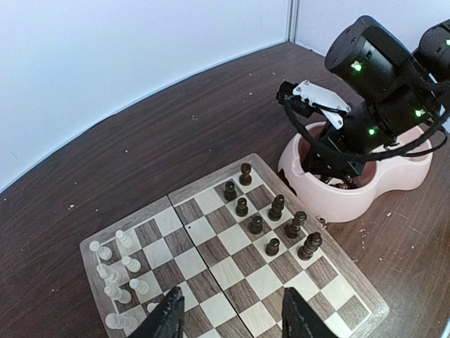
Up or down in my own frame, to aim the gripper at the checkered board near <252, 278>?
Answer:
Down
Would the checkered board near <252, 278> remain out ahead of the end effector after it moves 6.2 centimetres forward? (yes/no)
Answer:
Yes
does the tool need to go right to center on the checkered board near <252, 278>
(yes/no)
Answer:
Yes
